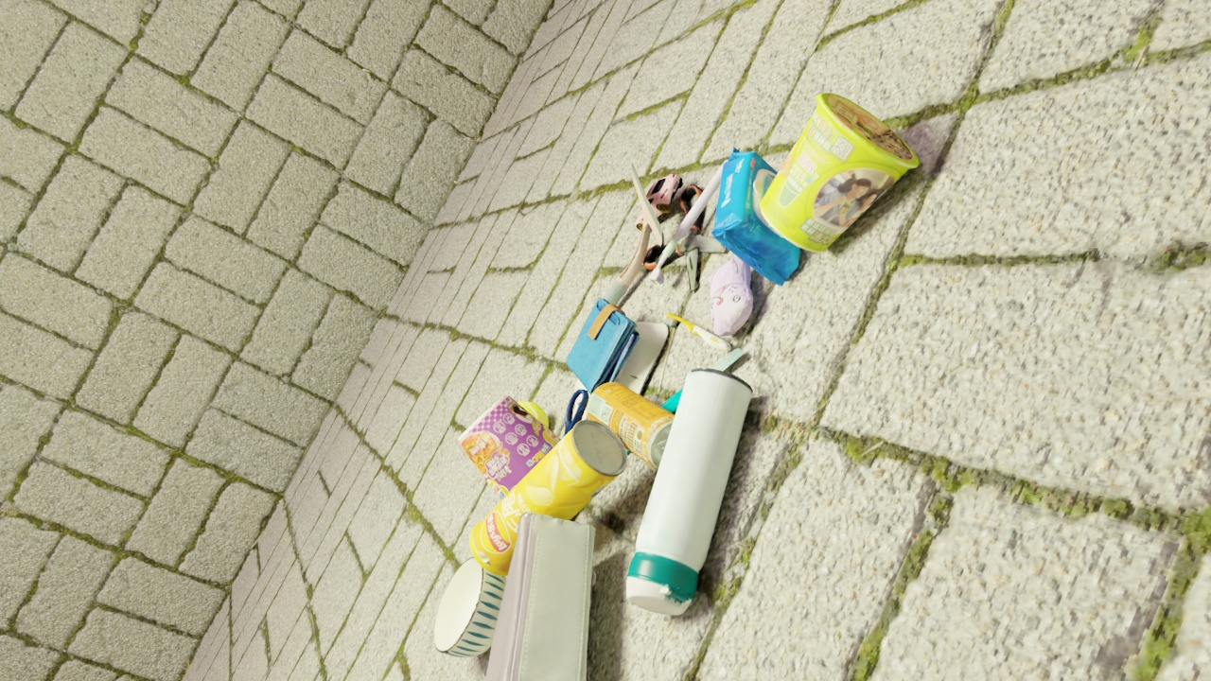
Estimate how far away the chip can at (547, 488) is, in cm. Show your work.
Opposite edges: (478, 563), (614, 433)
True size parallel to the image plane ≈ 20.4 cm
Size in the image = √((614 - 478)² + (563 - 433)²) = 188 px
Focal length ≈ 870 px
Depth = focal length × true size / size in the image = 870 × 20.4 / 188 = 94.4 cm
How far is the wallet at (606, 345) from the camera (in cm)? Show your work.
Opposite edges: (622, 311), (582, 385)
True size parallel to the image plane ≈ 10.5 cm
Size in the image = √((622 - 582)² + (385 - 311)²) = 84 px
Depth = focal length × true size / size in the image = 870 × 10.5 / 84 = 108.8 cm
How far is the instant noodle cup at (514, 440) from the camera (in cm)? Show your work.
Opposite edges: (478, 470), (541, 409)
True size parallel to the image plane ≈ 10.7 cm
Size in the image = √((541 - 478)² + (470 - 409)²) = 88 px
Depth = focal length × true size / size in the image = 870 × 10.7 / 88 = 105.8 cm
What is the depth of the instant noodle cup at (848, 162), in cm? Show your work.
Opposite edges: (875, 117), (788, 241)
True size parallel to the image plane ≈ 14.5 cm
Size in the image = √((875 - 788)² + (241 - 117)²) = 151 px
Depth = focal length × true size / size in the image = 870 × 14.5 / 151 = 83.5 cm
